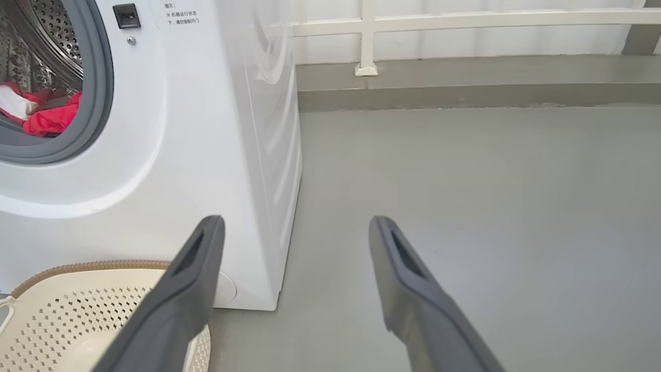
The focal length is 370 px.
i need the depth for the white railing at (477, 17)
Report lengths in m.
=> 1.101 m
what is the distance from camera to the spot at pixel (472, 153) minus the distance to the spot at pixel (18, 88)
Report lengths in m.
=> 0.450 m
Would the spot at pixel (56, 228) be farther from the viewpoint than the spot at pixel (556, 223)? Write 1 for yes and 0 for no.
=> 0
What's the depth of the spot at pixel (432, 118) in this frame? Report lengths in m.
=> 1.042 m
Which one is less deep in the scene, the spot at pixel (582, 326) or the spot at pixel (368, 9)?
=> the spot at pixel (582, 326)
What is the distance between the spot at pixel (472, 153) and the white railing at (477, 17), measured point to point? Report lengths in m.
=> 0.475 m
